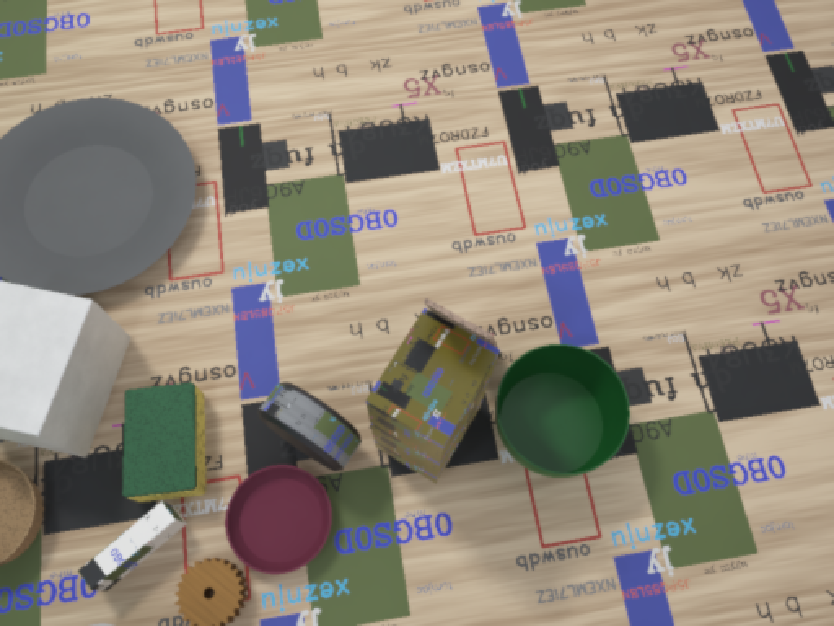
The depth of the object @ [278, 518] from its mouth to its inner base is 1.4 cm.
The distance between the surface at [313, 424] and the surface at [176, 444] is 12.8 cm.
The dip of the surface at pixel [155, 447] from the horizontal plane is 0°.
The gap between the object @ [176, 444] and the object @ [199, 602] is 5.4 cm.
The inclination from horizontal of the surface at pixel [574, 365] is 80°.
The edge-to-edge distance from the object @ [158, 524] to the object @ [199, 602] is 3.3 cm.
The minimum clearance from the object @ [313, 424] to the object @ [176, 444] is 5.5 cm.
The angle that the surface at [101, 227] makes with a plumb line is 90°.
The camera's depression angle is 69°.
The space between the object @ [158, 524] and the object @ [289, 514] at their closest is 3.5 cm.
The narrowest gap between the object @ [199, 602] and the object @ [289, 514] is 0.6 cm.
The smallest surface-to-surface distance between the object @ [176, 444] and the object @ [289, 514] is 2.6 cm.
